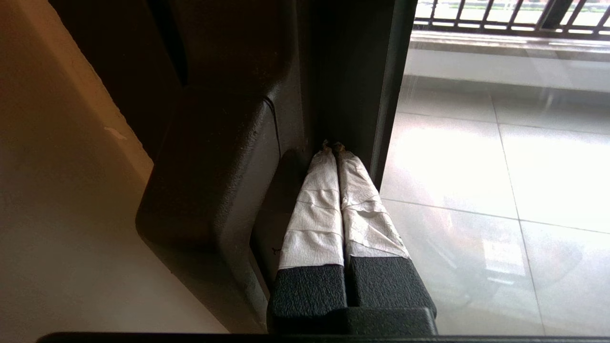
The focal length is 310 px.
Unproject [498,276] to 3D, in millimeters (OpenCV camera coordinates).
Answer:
(699, 368, 1109)

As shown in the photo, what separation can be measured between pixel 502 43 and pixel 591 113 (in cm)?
56.3

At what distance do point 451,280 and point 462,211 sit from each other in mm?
312

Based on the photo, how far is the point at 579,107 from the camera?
158.2cm

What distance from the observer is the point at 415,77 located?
1.827 meters

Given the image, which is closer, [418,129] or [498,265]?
[498,265]

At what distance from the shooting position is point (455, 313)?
3.421 feet

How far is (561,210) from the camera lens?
4.118 feet

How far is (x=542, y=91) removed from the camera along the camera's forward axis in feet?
5.442

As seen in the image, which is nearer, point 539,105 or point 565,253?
point 565,253

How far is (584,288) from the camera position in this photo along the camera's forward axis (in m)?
1.067

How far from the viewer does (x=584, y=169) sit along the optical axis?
1.361 metres

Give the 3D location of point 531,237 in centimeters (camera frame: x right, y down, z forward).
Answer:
(87.7, 24.6, 119.1)

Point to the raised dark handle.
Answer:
(214, 162)

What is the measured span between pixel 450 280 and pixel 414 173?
489mm

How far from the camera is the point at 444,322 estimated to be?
1.025 meters

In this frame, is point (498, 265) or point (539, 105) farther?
point (539, 105)

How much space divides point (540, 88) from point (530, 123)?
26.9cm
